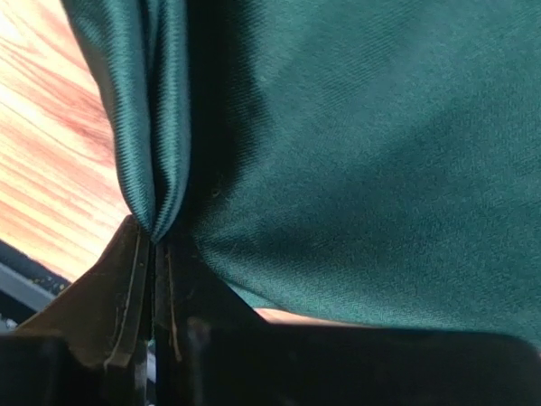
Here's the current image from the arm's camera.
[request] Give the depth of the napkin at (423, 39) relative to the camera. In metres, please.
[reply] 0.119 metres.
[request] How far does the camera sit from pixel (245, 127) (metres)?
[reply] 0.132 metres.
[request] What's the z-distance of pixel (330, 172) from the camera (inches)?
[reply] 5.4 inches.
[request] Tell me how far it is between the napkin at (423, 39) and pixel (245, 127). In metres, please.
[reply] 0.040 metres.
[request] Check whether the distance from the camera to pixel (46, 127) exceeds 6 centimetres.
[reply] Yes.
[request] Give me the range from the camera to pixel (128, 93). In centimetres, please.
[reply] 11.3 centimetres.
